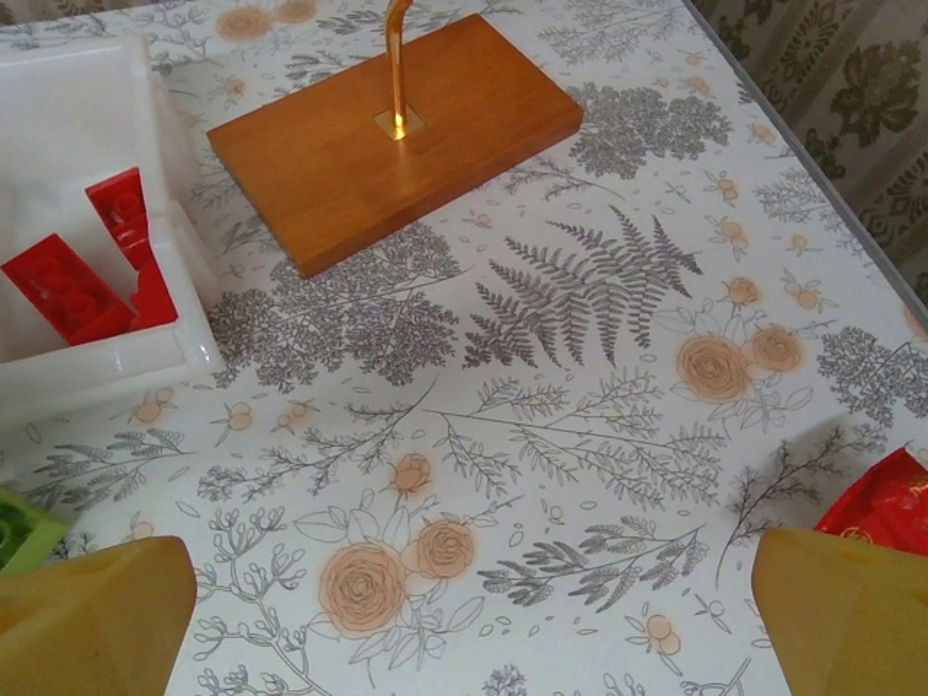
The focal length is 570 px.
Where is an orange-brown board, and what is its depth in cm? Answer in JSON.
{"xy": [316, 167], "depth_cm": 34.1}
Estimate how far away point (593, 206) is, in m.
0.36
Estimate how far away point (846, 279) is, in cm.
34.3
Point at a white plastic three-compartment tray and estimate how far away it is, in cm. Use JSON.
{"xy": [89, 115], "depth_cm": 31.6}
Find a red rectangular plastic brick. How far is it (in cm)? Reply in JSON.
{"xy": [50, 274], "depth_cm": 29.6}
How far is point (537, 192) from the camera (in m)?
0.36
